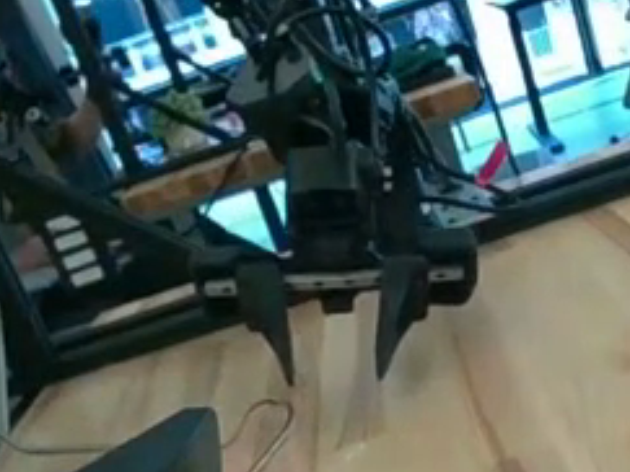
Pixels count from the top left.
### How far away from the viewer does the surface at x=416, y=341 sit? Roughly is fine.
about 0.60 m

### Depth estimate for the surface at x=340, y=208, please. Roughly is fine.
about 0.54 m

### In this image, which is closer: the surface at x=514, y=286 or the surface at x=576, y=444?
the surface at x=576, y=444

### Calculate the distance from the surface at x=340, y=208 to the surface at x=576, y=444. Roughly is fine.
about 0.21 m

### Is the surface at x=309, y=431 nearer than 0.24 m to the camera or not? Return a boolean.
false

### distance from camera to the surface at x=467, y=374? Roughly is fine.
about 0.52 m

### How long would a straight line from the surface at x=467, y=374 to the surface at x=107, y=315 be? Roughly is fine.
about 0.48 m

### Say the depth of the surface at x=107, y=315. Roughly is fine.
about 0.89 m

